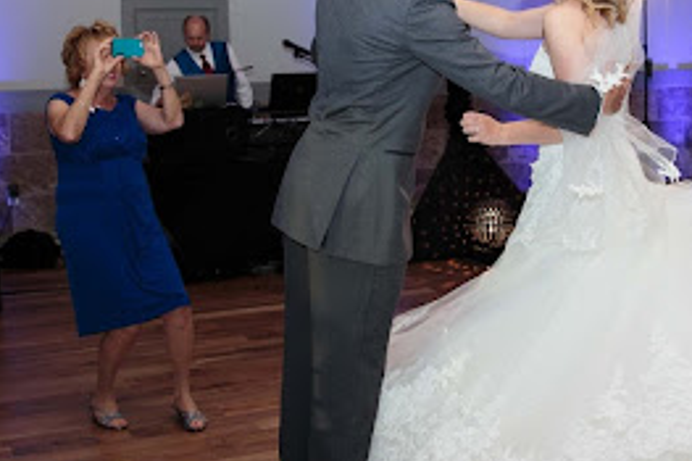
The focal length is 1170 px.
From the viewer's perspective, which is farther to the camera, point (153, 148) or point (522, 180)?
point (522, 180)

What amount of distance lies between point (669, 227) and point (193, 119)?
4465mm

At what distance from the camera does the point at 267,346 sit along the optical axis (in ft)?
18.7

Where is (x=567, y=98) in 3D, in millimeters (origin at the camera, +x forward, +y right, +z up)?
(2688, 513, 305)

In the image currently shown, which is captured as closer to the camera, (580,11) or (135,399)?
(580,11)

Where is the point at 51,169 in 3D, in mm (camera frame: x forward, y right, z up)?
(8799, -2058, 447)

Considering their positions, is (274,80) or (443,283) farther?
(274,80)

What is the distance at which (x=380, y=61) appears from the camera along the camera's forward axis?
2779mm

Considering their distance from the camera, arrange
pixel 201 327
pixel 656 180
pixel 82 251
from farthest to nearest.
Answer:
pixel 201 327
pixel 82 251
pixel 656 180

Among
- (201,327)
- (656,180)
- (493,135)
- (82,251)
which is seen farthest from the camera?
(201,327)

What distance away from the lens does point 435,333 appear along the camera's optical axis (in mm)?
3169

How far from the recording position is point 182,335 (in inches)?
174

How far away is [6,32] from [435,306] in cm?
604

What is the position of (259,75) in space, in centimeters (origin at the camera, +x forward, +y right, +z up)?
(916, -65, 119)

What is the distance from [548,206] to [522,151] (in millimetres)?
6960

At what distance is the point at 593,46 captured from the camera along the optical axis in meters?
2.93

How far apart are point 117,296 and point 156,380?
3.41ft

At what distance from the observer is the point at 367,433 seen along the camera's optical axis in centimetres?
297

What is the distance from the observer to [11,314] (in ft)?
22.3

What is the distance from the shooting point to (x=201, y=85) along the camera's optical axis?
743 cm

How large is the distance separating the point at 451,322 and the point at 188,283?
4479 mm

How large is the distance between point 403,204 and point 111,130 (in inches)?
68.8

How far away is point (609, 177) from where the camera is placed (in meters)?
3.08
